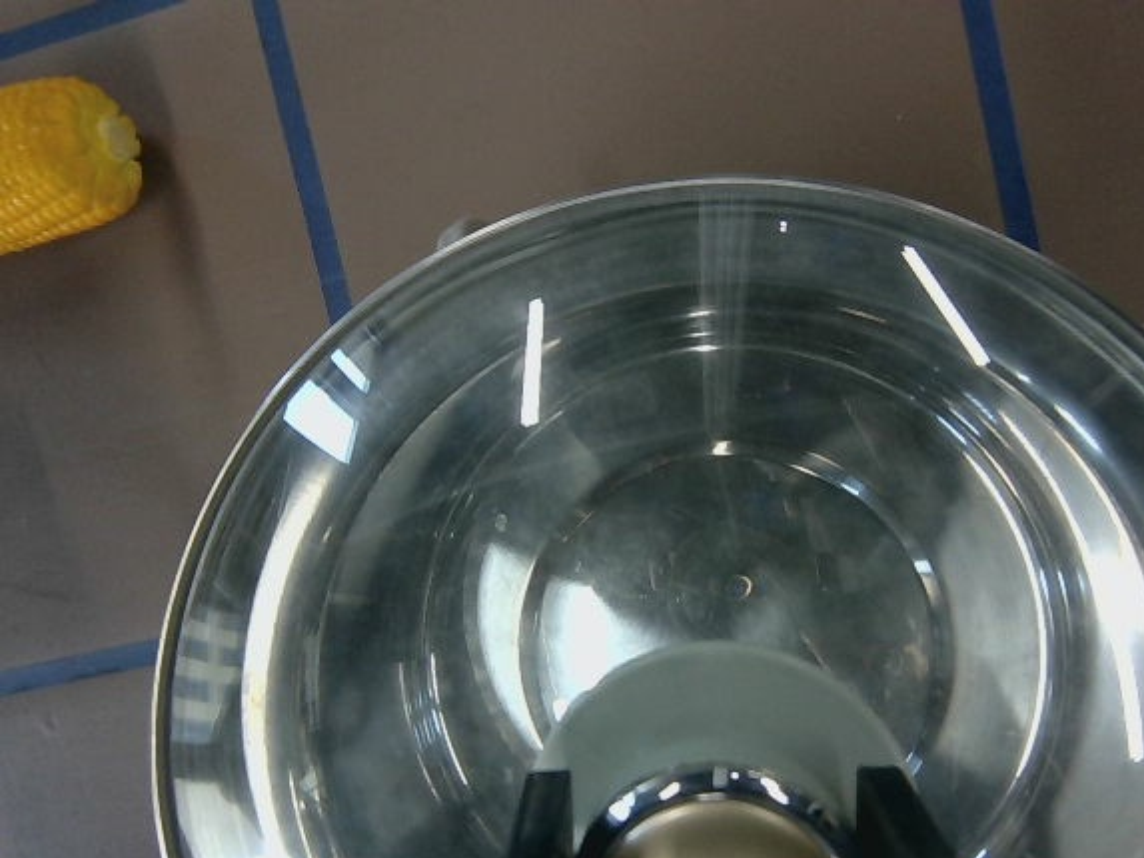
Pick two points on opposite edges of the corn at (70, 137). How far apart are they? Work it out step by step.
True span: about 5.2 cm
Edges: (70, 78), (70, 234)
Span in the image = 234 - 78 = 156 px
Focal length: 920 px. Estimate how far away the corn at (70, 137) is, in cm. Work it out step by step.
Distance from the camera = focal length * true span / span in the image = 920 * 5.2 / 156 = 30.7 cm
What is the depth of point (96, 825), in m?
0.363
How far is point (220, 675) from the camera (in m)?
0.205
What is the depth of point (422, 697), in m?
0.256
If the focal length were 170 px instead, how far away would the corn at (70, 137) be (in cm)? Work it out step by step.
Distance from the camera = focal length * true span / span in the image = 170 * 5.2 / 156 = 5.7 cm
